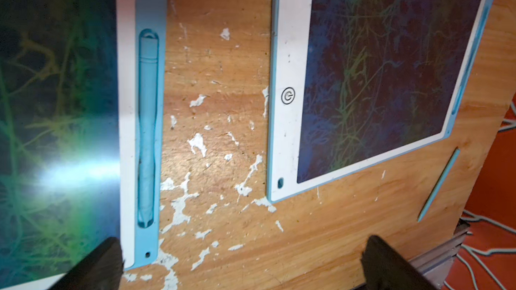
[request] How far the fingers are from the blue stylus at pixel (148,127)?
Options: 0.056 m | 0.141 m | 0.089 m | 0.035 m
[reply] 0.089 m
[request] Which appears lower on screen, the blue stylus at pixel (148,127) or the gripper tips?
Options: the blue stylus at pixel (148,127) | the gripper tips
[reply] the gripper tips
